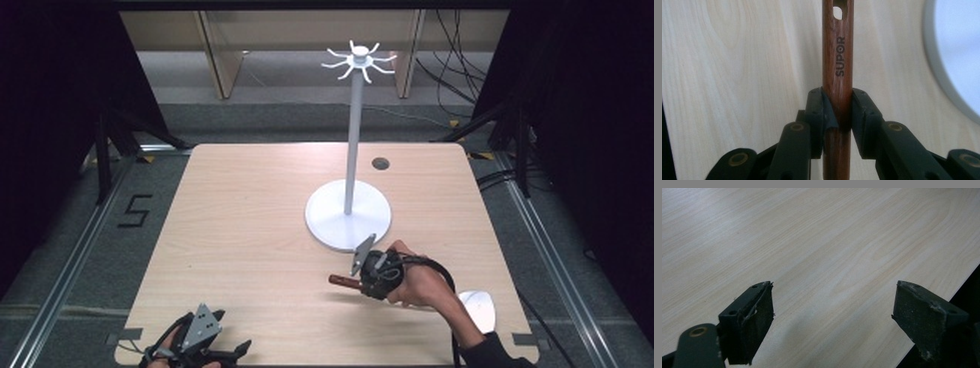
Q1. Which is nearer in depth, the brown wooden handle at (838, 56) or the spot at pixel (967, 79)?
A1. The brown wooden handle at (838, 56)

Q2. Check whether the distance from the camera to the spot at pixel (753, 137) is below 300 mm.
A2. Yes

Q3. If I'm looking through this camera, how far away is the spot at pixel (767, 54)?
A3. Approximately 141 mm

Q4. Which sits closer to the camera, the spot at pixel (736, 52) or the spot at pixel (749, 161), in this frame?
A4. The spot at pixel (749, 161)

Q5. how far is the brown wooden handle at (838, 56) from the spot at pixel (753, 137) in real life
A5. Approximately 106 mm

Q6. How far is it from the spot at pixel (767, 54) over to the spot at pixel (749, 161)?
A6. Approximately 104 mm

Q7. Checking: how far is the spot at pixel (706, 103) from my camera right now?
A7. Approximately 139 mm

